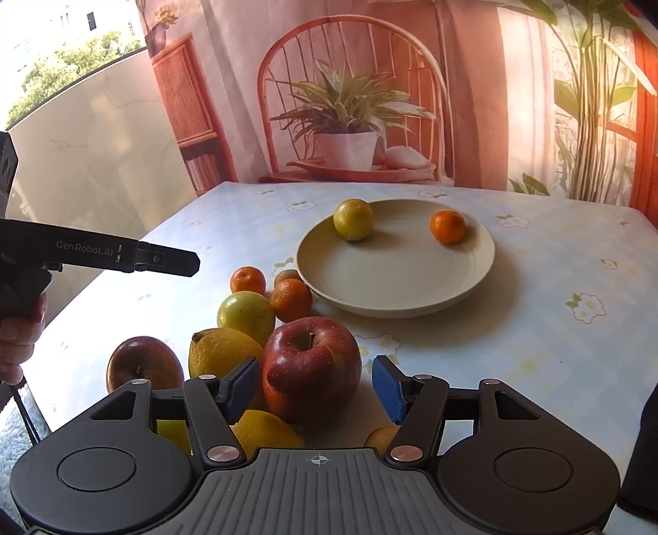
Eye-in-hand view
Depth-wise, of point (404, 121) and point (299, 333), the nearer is point (299, 333).
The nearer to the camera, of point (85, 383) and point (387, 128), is point (85, 383).
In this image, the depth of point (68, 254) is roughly 4.8 in.
